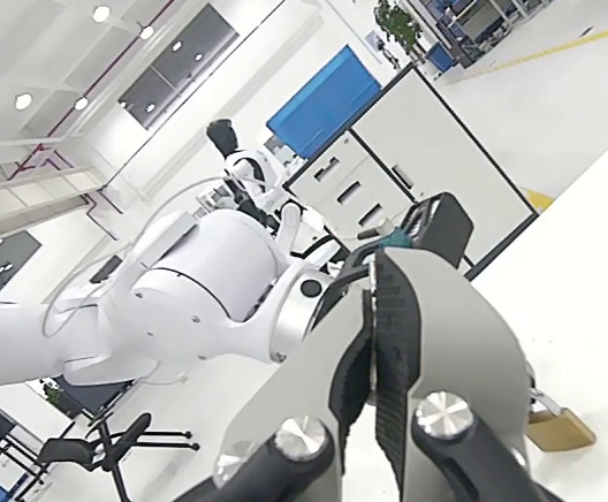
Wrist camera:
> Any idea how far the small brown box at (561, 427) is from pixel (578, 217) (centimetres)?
Estimated: 31.5 cm.
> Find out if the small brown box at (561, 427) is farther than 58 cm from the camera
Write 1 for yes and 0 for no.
0
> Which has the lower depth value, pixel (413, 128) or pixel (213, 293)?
pixel (213, 293)
